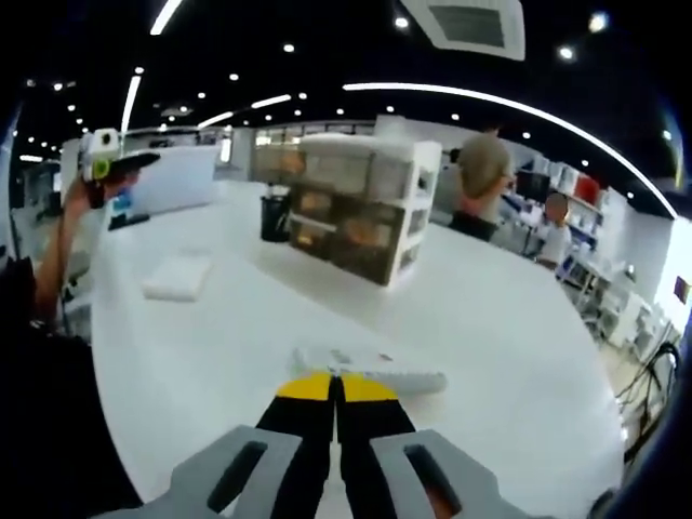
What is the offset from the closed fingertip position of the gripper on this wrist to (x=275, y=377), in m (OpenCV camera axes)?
(-0.071, 0.045, 0.059)

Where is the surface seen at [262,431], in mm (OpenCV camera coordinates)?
(-26, 54, 58)

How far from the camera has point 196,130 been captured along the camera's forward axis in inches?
173.77

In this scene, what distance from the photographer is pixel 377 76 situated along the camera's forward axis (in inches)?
105.94

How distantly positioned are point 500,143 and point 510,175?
0.256 meters

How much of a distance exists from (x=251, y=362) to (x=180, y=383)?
7.6cm

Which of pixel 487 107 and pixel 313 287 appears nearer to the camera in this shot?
pixel 313 287

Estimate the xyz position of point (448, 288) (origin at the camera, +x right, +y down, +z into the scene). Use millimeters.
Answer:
(204, 38, 400)

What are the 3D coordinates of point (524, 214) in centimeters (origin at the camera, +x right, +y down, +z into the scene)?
(220.6, -63.9, 203.4)

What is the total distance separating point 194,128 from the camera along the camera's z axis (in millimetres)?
4357

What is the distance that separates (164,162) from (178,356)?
29.13 inches

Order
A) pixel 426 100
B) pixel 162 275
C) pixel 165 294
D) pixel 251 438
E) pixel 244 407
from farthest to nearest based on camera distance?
pixel 426 100 → pixel 162 275 → pixel 165 294 → pixel 244 407 → pixel 251 438

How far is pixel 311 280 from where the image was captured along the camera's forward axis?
36.0cm

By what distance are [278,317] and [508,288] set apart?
1.674 ft

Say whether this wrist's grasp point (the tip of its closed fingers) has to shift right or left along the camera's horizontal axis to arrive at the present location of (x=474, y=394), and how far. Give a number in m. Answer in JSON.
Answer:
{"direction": "right", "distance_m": 0.127}

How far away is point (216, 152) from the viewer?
0.705 meters

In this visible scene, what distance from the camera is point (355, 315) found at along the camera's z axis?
29.3 centimetres

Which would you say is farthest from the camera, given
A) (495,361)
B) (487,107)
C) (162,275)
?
(487,107)

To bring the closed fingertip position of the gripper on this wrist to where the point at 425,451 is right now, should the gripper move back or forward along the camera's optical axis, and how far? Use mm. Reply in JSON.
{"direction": "back", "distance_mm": 79}

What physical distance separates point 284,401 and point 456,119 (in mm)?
5282

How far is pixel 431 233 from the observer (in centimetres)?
80.3

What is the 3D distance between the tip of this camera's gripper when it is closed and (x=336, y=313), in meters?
0.166

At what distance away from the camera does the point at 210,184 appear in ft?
2.475

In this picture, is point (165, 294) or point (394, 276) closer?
point (165, 294)

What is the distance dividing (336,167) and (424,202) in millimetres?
163

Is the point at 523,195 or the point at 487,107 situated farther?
the point at 487,107

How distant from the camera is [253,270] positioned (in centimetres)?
36.2
